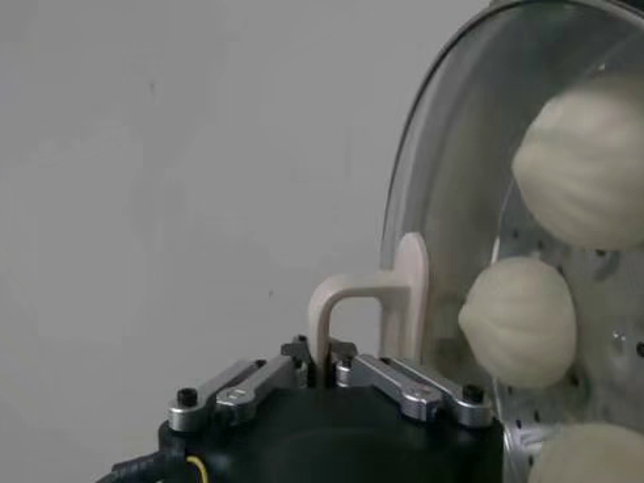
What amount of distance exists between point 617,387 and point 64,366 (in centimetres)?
53.2

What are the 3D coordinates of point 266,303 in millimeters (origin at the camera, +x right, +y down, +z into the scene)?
(-64, 72, 494)

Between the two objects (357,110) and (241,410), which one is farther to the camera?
(357,110)

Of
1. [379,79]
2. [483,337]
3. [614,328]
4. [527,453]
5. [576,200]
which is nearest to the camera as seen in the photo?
[576,200]

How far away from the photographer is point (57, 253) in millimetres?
474

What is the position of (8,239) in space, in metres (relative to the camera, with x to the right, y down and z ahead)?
(-0.361, -0.002, 0.470)

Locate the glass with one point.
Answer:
[447, 171]

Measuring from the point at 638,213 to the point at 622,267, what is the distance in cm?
4.1

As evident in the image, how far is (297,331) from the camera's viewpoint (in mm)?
501

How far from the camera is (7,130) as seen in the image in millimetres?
455

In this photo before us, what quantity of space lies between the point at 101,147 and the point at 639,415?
0.501 m

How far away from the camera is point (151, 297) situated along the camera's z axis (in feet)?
1.592

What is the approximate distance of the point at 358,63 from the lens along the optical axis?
18.14 inches

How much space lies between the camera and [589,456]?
0.609 feet

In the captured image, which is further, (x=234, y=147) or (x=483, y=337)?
(x=234, y=147)

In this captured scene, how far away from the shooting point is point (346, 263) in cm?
49.3

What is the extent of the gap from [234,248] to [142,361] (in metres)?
0.175

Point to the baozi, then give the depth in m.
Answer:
(605,158), 0.178 m

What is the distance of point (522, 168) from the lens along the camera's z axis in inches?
9.29
